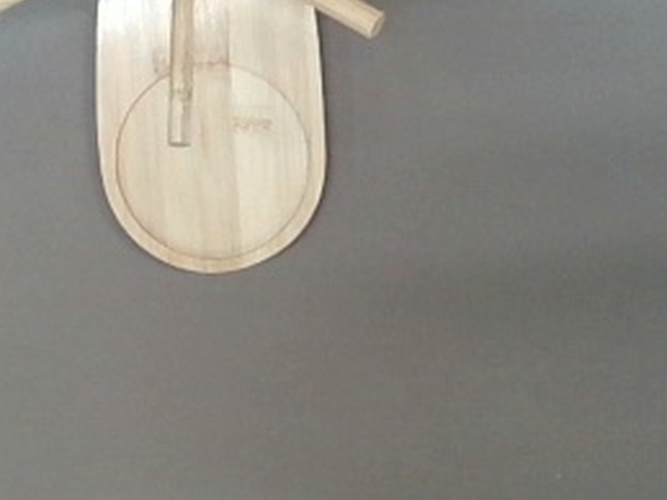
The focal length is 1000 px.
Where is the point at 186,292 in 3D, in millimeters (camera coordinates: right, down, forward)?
(-93, 26, 624)

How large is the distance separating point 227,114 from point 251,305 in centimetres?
12.1

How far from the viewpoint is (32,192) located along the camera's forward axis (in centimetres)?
60.4

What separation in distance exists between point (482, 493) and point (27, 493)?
29.4 cm

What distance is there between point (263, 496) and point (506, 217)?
0.235m

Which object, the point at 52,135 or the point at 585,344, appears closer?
the point at 52,135

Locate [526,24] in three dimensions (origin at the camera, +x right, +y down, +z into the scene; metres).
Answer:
(0.115, -0.136, 0.609)

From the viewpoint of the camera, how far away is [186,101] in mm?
444

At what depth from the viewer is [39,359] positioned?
2.049 feet

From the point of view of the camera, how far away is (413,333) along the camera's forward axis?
2.103 ft

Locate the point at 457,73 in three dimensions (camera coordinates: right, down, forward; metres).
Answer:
(0.074, -0.107, 0.611)

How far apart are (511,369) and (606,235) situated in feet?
0.336

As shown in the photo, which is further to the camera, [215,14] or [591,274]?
[591,274]

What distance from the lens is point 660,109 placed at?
2.054ft

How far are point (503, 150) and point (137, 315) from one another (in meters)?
0.249

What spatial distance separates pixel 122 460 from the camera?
0.642 metres

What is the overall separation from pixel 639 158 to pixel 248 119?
9.49 inches

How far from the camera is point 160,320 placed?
626mm

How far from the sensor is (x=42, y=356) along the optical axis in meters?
0.624

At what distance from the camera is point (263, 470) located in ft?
2.135

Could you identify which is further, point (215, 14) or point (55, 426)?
point (55, 426)
